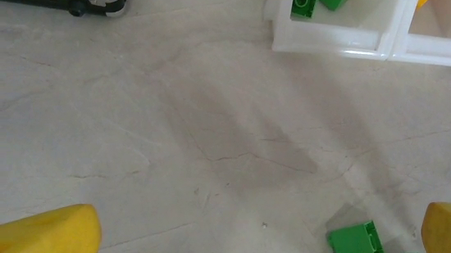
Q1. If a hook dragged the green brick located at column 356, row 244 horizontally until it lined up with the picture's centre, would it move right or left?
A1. left

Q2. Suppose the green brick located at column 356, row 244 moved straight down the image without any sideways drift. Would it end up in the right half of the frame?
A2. yes

